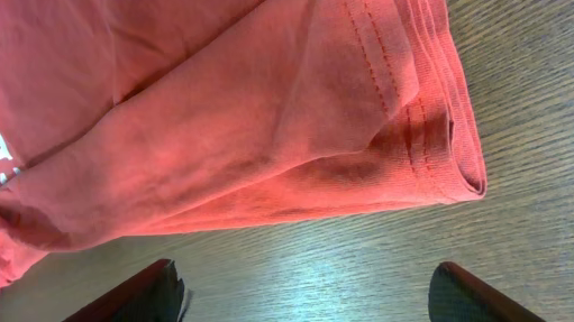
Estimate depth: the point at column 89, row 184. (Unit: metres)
I'd say 0.257 m.
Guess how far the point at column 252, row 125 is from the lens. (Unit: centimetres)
Approximately 17.3 cm.
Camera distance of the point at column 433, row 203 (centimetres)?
14.0 cm from the camera.
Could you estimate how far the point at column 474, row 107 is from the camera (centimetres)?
About 12.8 cm from the camera.
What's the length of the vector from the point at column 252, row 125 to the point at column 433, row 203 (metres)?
I'd say 0.087 m.
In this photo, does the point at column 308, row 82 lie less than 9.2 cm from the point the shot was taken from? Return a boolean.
false
